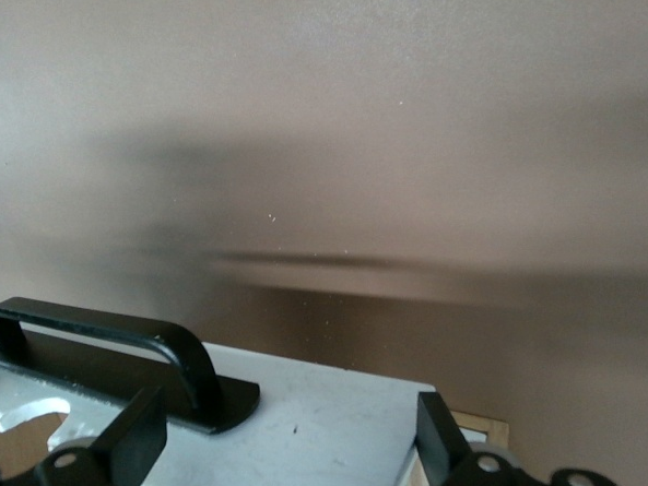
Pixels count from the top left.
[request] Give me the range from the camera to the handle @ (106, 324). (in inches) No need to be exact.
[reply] 7 in
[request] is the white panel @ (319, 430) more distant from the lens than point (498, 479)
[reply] yes
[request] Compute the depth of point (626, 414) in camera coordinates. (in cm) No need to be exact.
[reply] 25 cm
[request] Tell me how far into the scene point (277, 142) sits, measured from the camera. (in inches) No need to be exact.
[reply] 11 in
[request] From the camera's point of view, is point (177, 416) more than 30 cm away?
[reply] no
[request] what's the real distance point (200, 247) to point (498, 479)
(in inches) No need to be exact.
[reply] 12 in
